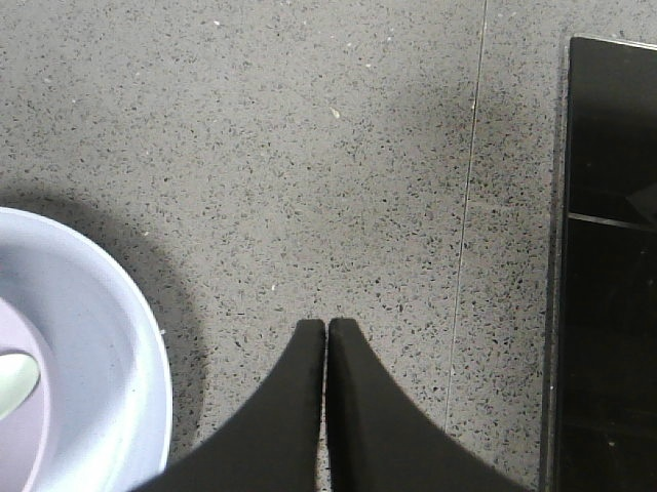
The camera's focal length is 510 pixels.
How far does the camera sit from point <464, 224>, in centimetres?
31.9

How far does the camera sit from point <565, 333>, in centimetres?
29.8

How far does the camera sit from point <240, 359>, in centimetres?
28.9

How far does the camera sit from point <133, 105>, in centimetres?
33.3

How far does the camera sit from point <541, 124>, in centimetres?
34.2

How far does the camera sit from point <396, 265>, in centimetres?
30.9

